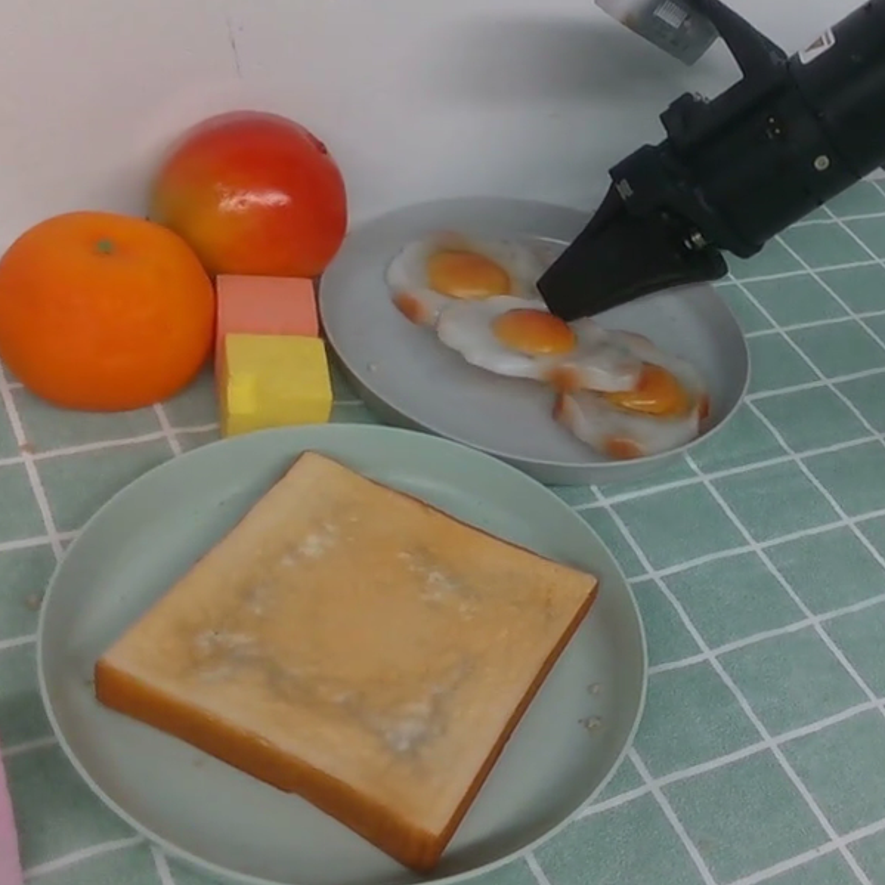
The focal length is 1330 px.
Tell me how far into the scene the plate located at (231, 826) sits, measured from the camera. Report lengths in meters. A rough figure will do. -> 0.37 meters
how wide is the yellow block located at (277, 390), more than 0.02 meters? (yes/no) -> yes
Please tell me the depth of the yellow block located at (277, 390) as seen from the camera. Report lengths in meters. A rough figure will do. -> 0.49 meters
